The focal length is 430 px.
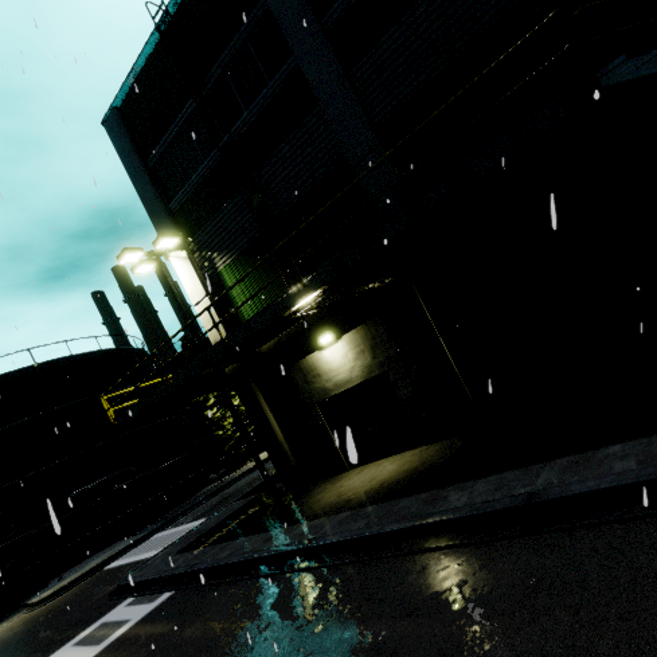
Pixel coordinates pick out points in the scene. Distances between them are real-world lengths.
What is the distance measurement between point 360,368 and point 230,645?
7.33 meters

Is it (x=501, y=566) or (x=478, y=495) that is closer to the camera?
(x=501, y=566)

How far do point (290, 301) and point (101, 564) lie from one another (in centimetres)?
1982

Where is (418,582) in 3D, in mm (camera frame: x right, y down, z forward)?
(1294, 3634, 5849)

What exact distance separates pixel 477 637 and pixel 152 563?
46.4ft

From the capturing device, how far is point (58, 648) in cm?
1193

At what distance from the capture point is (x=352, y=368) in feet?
41.7

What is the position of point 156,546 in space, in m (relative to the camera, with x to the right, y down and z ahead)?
(-7.72, 9.95, 19.80)

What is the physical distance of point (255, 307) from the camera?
1451 centimetres

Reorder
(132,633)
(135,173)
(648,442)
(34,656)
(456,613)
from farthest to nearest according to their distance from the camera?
(135,173) > (34,656) > (132,633) > (648,442) > (456,613)

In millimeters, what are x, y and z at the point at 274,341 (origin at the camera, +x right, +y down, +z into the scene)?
(-1703, 492, 14339)

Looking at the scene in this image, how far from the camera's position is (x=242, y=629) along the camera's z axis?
730 cm

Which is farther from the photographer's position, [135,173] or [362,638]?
[135,173]

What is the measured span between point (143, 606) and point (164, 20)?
17.0 m

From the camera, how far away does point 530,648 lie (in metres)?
3.78

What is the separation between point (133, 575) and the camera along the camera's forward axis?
14737 mm

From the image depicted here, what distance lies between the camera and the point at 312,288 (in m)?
9.20

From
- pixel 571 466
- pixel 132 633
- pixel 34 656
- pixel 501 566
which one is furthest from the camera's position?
pixel 34 656

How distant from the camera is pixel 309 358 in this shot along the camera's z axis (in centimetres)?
1360

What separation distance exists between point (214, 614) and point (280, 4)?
47.0ft

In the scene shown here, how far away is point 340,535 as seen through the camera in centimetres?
837

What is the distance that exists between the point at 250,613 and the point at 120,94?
16.5 meters

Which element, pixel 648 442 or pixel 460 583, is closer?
pixel 460 583
